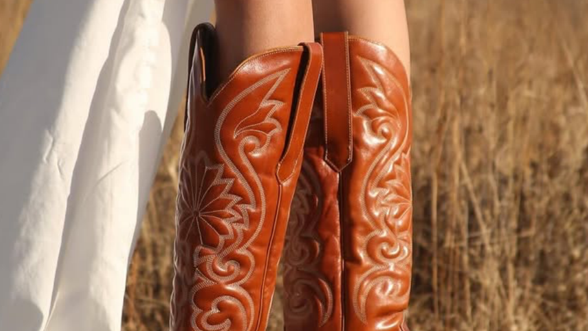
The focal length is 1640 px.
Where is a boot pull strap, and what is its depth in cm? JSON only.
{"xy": [337, 99], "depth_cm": 149.1}
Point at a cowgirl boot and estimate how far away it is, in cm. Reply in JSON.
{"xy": [227, 260], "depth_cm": 142.2}
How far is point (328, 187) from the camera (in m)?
1.503
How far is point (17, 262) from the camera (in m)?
1.549
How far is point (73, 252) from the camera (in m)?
1.541
